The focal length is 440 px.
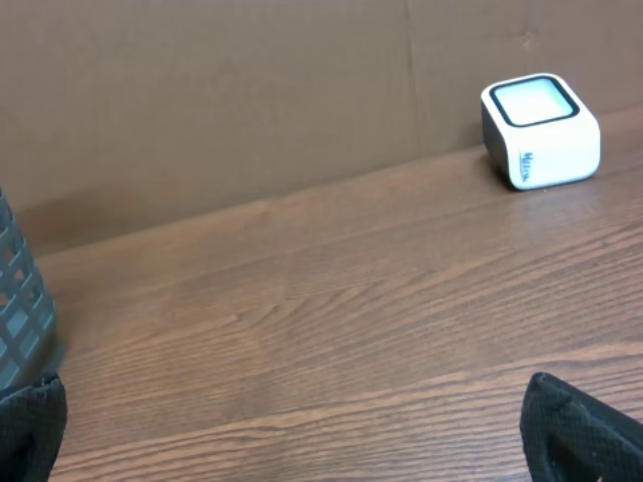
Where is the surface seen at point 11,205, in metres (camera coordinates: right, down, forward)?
(-0.466, -0.054, 0.616)

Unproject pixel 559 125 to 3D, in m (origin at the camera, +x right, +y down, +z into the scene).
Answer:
(0.243, -0.119, 0.464)

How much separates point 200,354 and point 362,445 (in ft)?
0.55

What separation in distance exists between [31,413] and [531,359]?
0.984 ft

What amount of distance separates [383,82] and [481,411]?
0.44 metres

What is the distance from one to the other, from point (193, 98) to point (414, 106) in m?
0.30

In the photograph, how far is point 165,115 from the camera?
577mm

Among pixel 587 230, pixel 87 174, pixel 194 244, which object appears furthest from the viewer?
pixel 87 174

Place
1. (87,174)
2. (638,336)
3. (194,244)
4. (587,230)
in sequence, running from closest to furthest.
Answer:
1. (638,336)
2. (587,230)
3. (194,244)
4. (87,174)

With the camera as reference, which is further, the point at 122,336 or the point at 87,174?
the point at 87,174

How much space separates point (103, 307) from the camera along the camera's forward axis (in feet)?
1.54

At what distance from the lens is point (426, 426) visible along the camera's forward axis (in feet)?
0.89

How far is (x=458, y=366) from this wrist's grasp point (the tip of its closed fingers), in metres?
0.24

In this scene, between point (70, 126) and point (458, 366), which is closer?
point (458, 366)

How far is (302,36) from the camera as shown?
1.791 feet

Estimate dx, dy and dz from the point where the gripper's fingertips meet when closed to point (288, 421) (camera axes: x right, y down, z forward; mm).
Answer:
(-14, 88, 198)

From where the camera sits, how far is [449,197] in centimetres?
51.5

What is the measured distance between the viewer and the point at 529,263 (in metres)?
0.38

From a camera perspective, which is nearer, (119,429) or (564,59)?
(119,429)

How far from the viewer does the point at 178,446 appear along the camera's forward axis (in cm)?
29.1

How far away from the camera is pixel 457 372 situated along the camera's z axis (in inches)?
11.85

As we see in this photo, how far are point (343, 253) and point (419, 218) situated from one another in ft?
0.32

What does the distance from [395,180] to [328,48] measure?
18.9 centimetres

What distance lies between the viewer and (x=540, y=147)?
0.47m

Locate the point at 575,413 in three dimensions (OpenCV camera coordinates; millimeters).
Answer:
(41, 28, 73)

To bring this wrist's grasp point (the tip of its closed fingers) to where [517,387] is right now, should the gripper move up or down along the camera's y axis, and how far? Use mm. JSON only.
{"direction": "down", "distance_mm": 57}

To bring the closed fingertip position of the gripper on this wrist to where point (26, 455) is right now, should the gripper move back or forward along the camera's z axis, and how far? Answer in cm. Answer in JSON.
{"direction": "back", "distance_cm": 2.6}
